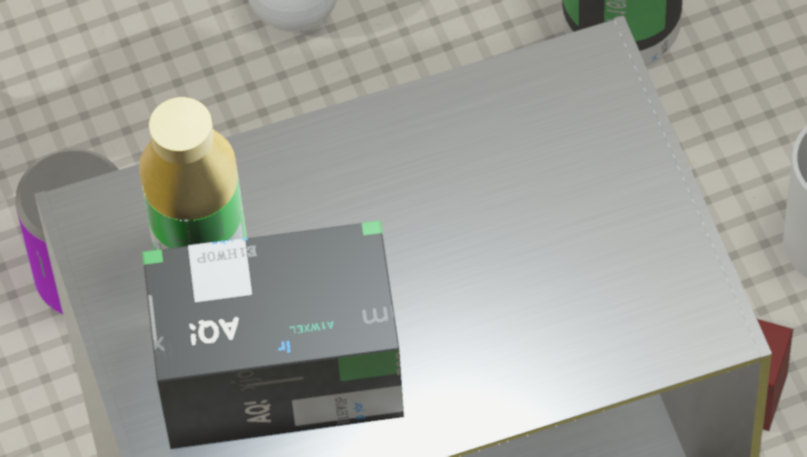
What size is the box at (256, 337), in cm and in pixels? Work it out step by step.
True span ≈ 11.8 cm
Edge pixels: (153, 351), (395, 319)
Apparent span = √((395 − 153)² + (351 − 319)²) = 244 px
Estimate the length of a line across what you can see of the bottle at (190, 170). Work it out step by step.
True span ≈ 4.7 cm
Edge pixels: (141, 178), (235, 164)
Apparent span = √((235 − 141)² + (178 − 164)²) = 95 px
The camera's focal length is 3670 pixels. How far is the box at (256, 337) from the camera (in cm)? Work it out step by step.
Depth = focal length × true span ÷ apparent span = 3670 × 11.8 ÷ 244 = 177.5 cm
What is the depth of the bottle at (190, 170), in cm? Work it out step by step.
Depth = focal length × true span ÷ apparent span = 3670 × 4.7 ÷ 95 = 181.6 cm
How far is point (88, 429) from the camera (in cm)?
245.6
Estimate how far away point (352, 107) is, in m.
1.932
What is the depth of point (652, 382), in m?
1.845
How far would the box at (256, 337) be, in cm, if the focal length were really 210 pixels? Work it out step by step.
Depth = focal length × true span ÷ apparent span = 210 × 11.8 ÷ 244 = 10.2 cm
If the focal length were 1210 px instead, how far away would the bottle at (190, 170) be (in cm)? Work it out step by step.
Depth = focal length × true span ÷ apparent span = 1210 × 4.7 ÷ 95 = 59.9 cm
